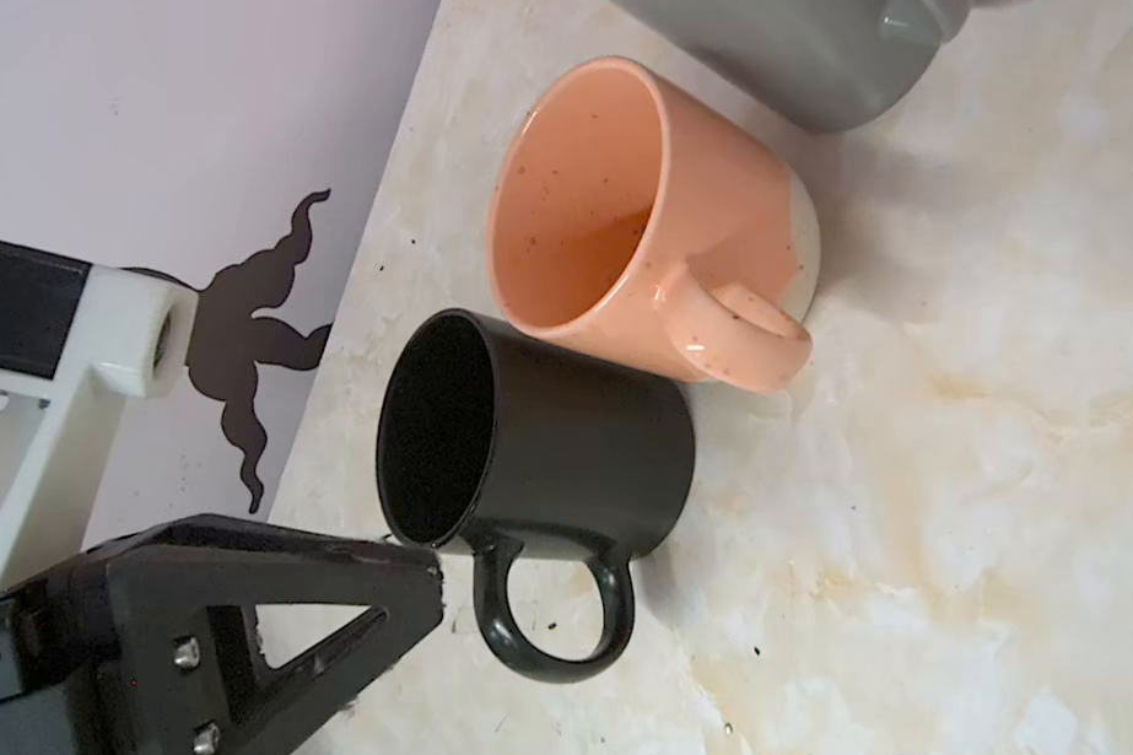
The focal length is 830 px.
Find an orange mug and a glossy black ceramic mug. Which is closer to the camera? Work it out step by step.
Orange mug: at (690, 211), depth ≈ 24.2 cm
Glossy black ceramic mug: at (534, 447), depth ≈ 27.9 cm
Compare the depths: 24.2 < 27.9
Closer: orange mug
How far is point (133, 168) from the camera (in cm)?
56.5
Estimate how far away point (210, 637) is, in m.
0.214
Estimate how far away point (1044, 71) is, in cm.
26.0
